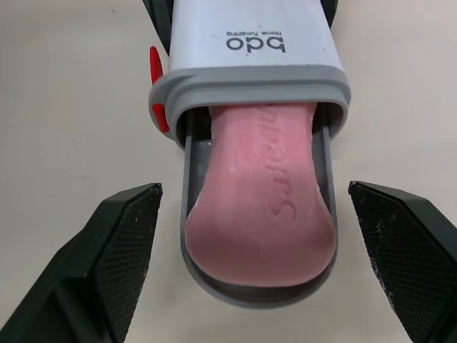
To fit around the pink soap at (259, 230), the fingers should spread 4 cm.
